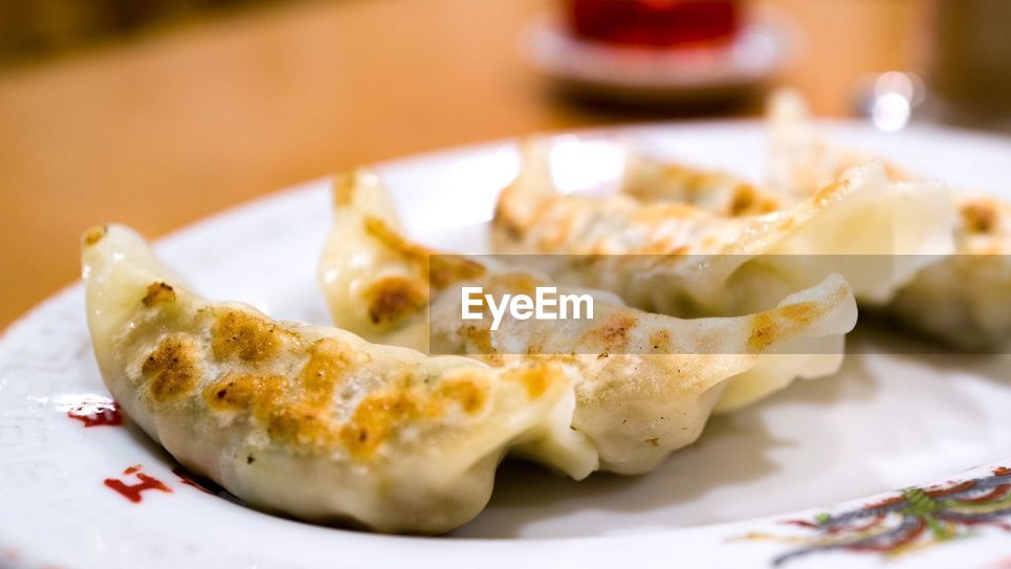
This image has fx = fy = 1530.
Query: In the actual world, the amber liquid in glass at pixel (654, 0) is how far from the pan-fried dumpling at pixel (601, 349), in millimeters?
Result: approx. 277 mm
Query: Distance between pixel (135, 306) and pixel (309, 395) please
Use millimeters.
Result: approx. 42 mm
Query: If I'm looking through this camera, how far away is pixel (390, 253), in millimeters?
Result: approx. 279 mm
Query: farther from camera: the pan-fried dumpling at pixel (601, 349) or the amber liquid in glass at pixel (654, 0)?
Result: the amber liquid in glass
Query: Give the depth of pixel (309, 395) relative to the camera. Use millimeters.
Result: approx. 234 mm
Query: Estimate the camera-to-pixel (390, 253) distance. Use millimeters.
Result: approx. 279 mm
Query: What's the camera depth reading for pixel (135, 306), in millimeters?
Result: approx. 255 mm
